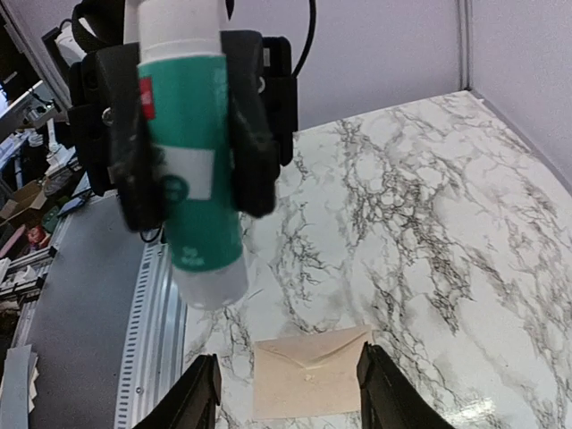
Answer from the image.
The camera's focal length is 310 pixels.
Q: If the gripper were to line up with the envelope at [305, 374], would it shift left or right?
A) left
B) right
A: B
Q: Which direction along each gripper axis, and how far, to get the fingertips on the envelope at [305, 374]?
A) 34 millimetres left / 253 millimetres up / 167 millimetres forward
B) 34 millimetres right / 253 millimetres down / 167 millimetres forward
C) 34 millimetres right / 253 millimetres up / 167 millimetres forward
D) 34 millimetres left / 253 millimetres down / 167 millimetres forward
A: B
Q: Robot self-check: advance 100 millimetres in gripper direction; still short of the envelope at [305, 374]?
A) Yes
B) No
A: A
